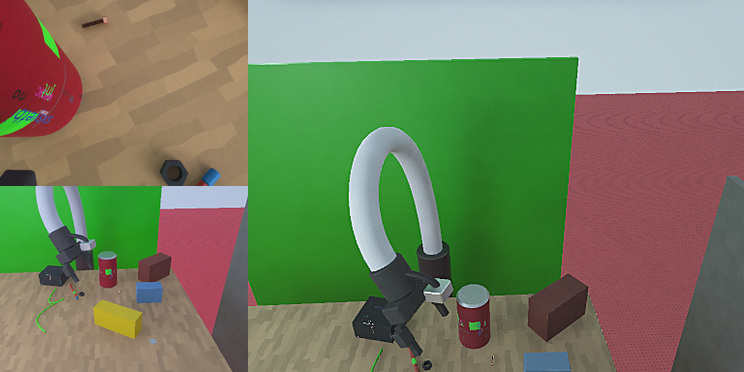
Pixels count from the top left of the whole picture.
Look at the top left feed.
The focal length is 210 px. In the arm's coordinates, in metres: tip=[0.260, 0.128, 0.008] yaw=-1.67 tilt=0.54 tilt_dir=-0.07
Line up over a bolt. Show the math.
Bolt: pixel (96, 22)
Where the gripper would land: (138, 162)
Gap right in the image: about -0.034 m
Gap up in the image: about 0.108 m
Image right, in the arm's axes = (cos(yaw), sin(yaw)) = (cos(-1.67), sin(-1.67)) = (-0.099, -0.995)
Image up, in the arm's axes = (-sin(yaw), cos(yaw)) = (0.995, -0.099)
Move = gap right * image right + gap up * image up = -0.034 * (-0.099, -0.995) + 0.108 * (0.995, -0.099) = (0.111, 0.023) m
Goal = tip + move = (0.260, 0.128) + (0.111, 0.023) = (0.371, 0.151) m
Distance to move = sqrt(0.111^2 + 0.023^2) = 0.113 m
Already lined up (within 0.02 m)? 0.113 >= 0.02, so no
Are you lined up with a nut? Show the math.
Nut: pixel (181, 175)
Where the gripper would land: (138, 162)
Gap right in the image: about 0.030 m
Gap up in the image: about -0.007 m
Image right, in the arm's axes = (cos(yaw), sin(yaw)) = (cos(-1.67), sin(-1.67)) = (-0.099, -0.995)
Image up, in the arm's axes = (-sin(yaw), cos(yaw)) = (0.995, -0.099)
Move = gap right * image right + gap up * image up = 0.030 * (-0.099, -0.995) + (-0.007) * (0.995, -0.099) = (-0.010, -0.029) m
Goal = tip + move = (0.260, 0.128) + (-0.010, -0.029) = (0.250, 0.099) m
Distance to move = sqrt((-0.010)^2 + (-0.029)^2) = 0.031 m
Lined up (within 0.02 m)? 0.031 >= 0.02, so no
